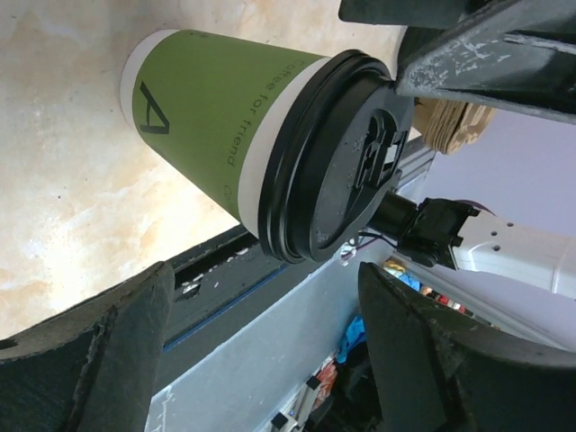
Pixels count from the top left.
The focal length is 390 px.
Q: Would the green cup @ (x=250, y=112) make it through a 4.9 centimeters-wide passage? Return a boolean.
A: False
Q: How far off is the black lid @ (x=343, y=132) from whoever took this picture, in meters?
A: 0.125 meters
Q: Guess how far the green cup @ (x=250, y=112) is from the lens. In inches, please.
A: 5.3 inches
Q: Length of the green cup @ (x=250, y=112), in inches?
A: 4.8 inches
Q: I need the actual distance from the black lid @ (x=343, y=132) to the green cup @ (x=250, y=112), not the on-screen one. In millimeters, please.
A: 33 millimeters
